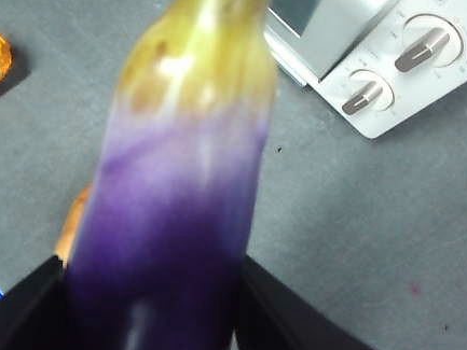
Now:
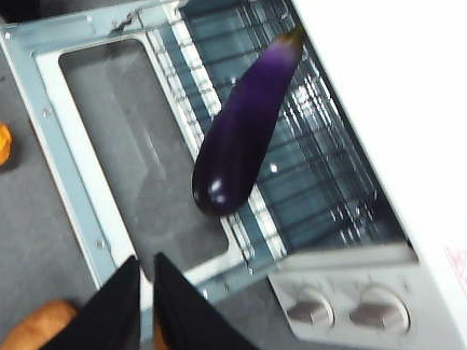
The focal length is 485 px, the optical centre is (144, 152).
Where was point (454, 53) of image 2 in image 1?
out of view
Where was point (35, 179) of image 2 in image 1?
[49, 79]
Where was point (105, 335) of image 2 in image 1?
on the gripper
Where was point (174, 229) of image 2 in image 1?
hidden
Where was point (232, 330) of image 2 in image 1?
on the gripper
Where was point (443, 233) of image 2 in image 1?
out of view
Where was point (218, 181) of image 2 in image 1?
out of view
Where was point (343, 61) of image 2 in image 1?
out of view
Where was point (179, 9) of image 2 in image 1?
out of view
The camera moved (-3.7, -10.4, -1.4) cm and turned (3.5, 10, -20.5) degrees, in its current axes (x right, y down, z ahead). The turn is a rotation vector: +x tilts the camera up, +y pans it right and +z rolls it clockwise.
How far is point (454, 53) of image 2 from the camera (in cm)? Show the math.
In image 1: out of view, so can't triangulate
Depth ≈ 35.2 cm
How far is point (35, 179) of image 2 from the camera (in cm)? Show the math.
In image 1: (49, 79)
Lens distortion: small
Corrected for the turn = (49, 79) rotated by (-3.5, -10, 20.5) degrees = (-12, 61)
Disparity in y = 61 − 179 = -118 px
Pixels from centre = 61 − 152 = -91 px
Depth = (focal length × move down − pixels from centre × move ahead) ÷ disparity = (485 × (-10.4) − (-91) × (-1.4)) ÷ (-118) = (-5044 − 127.4) ÷ (-118) = -5171.4 ÷ (-118) = 43.8 cm
